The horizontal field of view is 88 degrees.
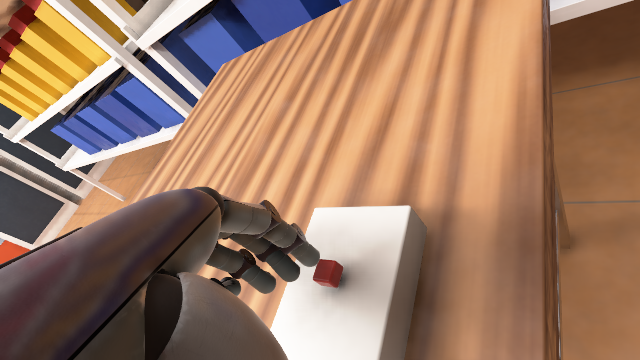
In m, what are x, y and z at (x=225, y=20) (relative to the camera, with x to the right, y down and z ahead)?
(-0.304, -0.514, 1.071)

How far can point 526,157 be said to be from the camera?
244 mm

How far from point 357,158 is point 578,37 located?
150.0cm

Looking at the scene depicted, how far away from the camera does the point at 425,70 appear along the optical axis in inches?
14.59

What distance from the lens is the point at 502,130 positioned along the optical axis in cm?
26.9

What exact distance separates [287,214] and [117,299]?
300 millimetres

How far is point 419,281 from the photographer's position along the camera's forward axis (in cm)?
23.7

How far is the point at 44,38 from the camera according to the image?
149.4 cm

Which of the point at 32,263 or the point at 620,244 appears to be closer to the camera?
the point at 32,263

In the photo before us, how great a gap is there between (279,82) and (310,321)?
17.83 inches

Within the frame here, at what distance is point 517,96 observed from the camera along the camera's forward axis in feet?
0.918

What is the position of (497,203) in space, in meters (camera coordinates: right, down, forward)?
(0.127, 0.017, 0.237)

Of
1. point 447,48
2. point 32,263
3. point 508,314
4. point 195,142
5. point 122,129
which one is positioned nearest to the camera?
point 32,263

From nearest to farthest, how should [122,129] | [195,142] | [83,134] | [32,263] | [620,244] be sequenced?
[32,263], [195,142], [620,244], [122,129], [83,134]

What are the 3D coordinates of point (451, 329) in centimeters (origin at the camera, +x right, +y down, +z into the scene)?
(8.2, 9.3, 20.7)

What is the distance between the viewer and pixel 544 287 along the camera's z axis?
193 millimetres

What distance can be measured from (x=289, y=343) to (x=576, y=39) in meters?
1.664

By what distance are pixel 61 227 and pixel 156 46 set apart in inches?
153.53

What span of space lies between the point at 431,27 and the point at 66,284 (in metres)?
0.449

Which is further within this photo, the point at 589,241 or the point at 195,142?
the point at 589,241

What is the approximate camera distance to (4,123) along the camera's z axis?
366.3cm

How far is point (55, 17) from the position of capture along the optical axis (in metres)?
1.332

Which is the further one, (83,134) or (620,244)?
(83,134)
